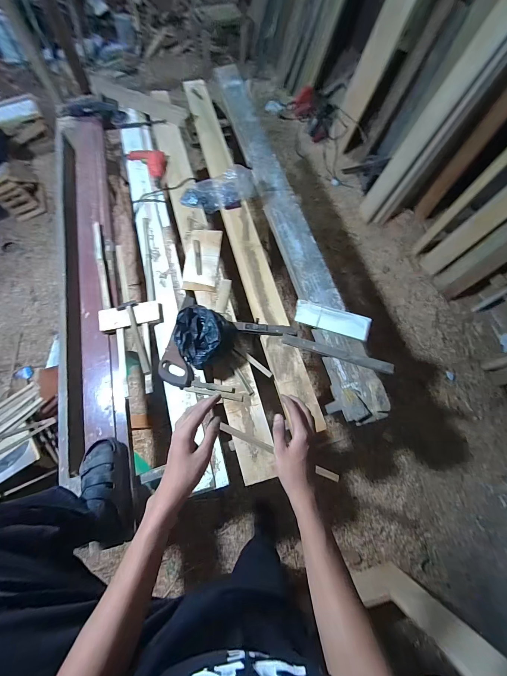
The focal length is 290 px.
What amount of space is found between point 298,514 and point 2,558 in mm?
400

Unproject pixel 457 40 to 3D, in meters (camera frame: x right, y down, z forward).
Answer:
(1.013, -1.480, 1.422)

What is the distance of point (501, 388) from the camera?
5.148ft

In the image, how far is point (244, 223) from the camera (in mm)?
1258

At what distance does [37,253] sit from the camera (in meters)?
1.87

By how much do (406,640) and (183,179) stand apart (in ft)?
7.32

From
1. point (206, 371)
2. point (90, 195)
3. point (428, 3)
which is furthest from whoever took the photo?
point (428, 3)

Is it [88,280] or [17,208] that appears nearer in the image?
[88,280]

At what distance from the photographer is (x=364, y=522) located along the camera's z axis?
1.32 m

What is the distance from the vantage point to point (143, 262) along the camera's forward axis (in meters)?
1.15

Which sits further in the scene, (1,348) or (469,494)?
(1,348)

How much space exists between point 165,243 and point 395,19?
174.8 cm

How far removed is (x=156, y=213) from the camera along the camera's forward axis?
1.25 m

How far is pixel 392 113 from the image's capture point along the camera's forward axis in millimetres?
1827

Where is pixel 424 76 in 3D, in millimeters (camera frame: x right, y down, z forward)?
(960, -1468, 1606)

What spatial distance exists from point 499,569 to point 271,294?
1.66m

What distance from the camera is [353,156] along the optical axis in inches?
80.63

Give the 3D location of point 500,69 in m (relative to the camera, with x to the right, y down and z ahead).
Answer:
(1.021, -1.110, 1.182)

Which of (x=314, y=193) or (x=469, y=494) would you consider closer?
(x=469, y=494)

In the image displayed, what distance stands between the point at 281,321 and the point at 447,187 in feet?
4.80

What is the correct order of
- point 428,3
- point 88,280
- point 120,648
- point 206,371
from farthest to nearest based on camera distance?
point 428,3
point 88,280
point 206,371
point 120,648

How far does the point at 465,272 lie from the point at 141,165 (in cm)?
179.6

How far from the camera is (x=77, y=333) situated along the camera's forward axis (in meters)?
1.03
